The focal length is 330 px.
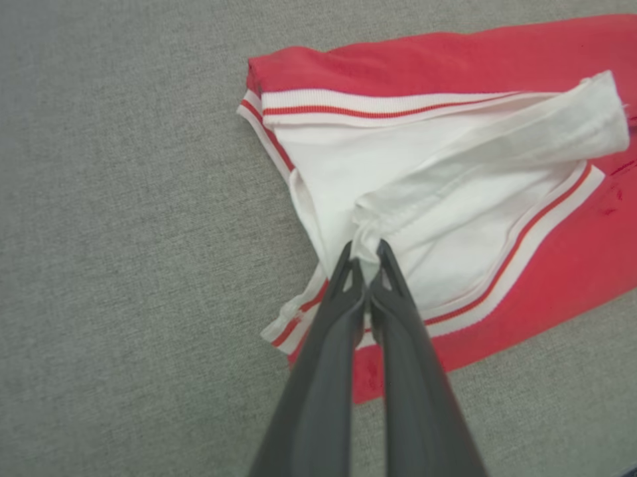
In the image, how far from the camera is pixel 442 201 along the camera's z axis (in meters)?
0.13

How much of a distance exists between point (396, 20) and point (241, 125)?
109mm

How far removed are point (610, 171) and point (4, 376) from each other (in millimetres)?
303

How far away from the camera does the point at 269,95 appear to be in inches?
6.01

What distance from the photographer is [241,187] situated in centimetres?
16.0

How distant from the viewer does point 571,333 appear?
14.5cm

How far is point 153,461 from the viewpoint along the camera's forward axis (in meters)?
0.14

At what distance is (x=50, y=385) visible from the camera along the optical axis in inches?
5.81

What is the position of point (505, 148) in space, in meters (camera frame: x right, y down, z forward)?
(0.077, -0.037, 0.124)

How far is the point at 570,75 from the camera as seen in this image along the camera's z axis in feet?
0.52

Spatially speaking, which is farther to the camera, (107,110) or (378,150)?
(107,110)

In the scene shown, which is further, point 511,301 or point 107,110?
point 107,110

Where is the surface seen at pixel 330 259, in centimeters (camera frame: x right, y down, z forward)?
(0.5, 0.8, 12.9)

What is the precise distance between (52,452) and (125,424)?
3.3cm

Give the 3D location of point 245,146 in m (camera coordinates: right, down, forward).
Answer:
(-0.036, -0.046, 0.164)

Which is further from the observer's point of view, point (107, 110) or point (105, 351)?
point (107, 110)

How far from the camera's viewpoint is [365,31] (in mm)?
176

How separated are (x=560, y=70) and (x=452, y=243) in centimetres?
12.2

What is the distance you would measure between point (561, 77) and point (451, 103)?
0.07 m

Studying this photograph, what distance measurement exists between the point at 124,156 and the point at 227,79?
64 mm

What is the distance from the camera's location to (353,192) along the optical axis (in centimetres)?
13.4
